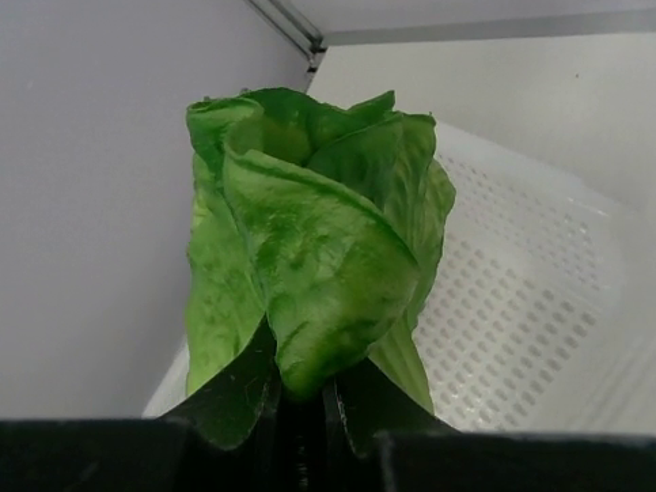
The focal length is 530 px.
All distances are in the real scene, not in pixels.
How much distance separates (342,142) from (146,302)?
1.984ft

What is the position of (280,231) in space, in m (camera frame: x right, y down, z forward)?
(-0.008, -0.002, 0.089)

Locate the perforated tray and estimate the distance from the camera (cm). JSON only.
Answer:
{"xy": [524, 282], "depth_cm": 39.0}

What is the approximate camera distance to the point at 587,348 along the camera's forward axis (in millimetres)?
350

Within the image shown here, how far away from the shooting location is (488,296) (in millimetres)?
403

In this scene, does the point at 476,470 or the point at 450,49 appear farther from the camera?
the point at 450,49

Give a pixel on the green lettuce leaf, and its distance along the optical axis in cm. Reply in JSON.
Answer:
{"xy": [307, 256], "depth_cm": 8.7}

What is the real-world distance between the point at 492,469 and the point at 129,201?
0.64 meters

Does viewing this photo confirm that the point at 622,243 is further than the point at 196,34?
No

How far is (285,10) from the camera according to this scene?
67.5 centimetres

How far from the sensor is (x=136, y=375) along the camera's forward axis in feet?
2.22

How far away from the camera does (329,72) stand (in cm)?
64.4

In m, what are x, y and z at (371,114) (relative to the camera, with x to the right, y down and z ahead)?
(0.009, -0.029, 0.116)

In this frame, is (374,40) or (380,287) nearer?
(380,287)

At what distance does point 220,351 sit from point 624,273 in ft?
1.02

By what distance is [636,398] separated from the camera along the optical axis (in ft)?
1.07

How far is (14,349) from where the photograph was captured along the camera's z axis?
56.8 centimetres

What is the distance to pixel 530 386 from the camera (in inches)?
14.24

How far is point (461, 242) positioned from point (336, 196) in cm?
36.3
